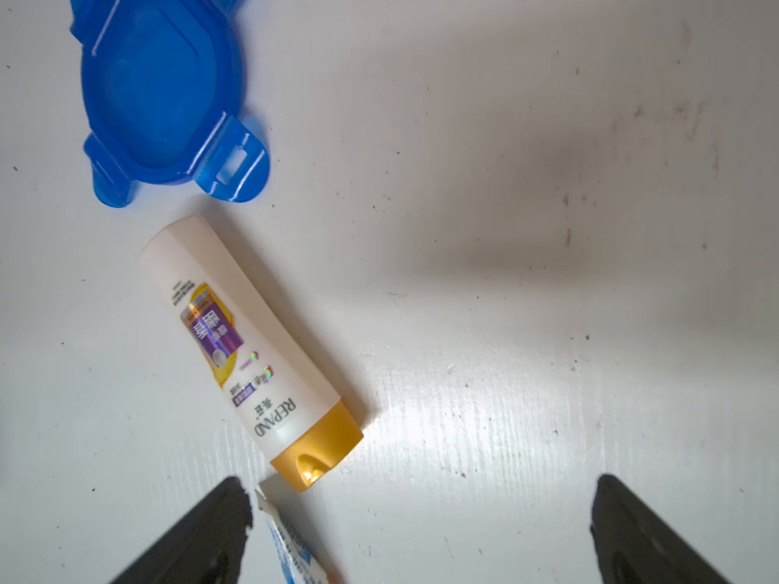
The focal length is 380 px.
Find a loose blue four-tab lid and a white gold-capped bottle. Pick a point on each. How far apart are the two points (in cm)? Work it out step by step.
Loose blue four-tab lid: at (158, 73), depth ≈ 17.3 cm
White gold-capped bottle: at (247, 349), depth ≈ 16.3 cm
Gap across the image ≈ 12.3 cm
Depth gap = 17.3 - 16.3 = 1.0 cm
Total distance = √(gap across the image² + depth gap²) = √(12.3² + 1.0²) = 12.3 cm
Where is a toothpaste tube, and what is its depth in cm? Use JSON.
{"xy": [307, 575], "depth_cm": 18.6}
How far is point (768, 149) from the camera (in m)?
0.128
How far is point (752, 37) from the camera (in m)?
0.125
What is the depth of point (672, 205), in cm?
13.7
